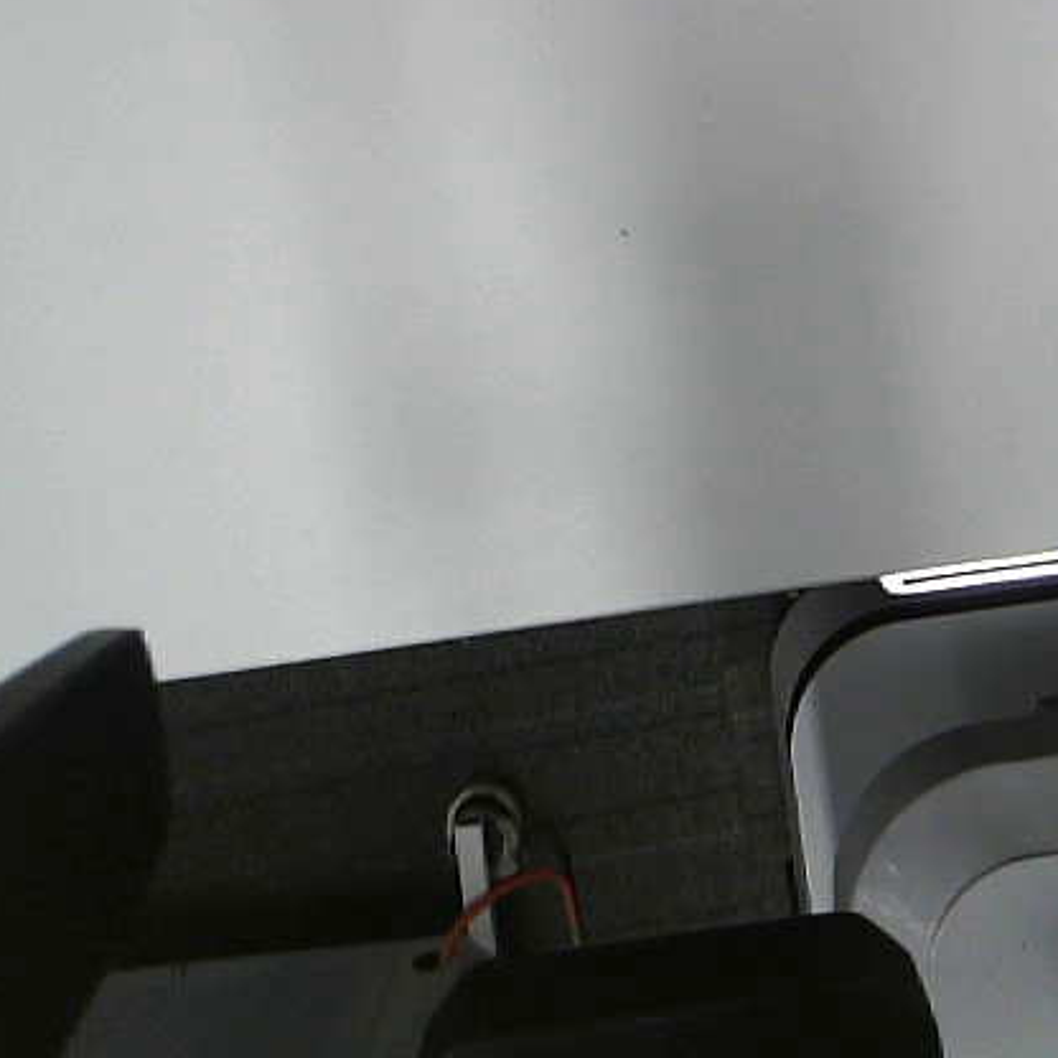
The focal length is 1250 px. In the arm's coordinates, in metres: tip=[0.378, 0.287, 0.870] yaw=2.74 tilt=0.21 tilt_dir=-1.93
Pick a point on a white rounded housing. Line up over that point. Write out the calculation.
White rounded housing: pixel (985, 728)
Going straight down, the gripper lands at: (665, 445)
Error right in the image ≈ 0.116 m
Error up in the image ≈ -0.131 m
Image right, in the arm's axes = (cos(yaw), sin(yaw)) = (cos(2.74), sin(2.74)) = (-0.920, 0.391)
Image up, in the arm's axes = (-sin(yaw), cos(yaw)) = (-0.391, -0.920)
Move = error right · image right + error up · image up = 0.116 · (-0.920, 0.391) + (-0.131) · (-0.391, -0.920) = (-0.055, 0.166) m
New position = tip + move = (0.378, 0.287) + (-0.055, 0.166) = (0.323, 0.453) m
Length of the move = √((-0.055)² + 0.166²) = 0.175 m
Lined up before the move (within 0.02 m)? 0.175 ≥ 0.02, so no
